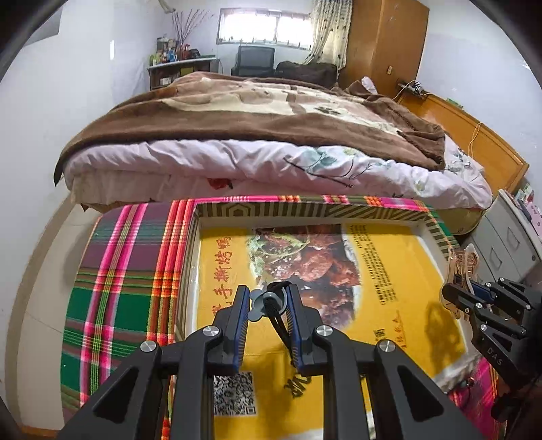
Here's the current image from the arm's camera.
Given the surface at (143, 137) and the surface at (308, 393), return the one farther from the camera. surface at (143, 137)
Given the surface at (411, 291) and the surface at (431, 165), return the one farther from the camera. surface at (431, 165)
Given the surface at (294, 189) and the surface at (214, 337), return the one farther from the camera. surface at (294, 189)
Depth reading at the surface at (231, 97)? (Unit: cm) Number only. 71.9
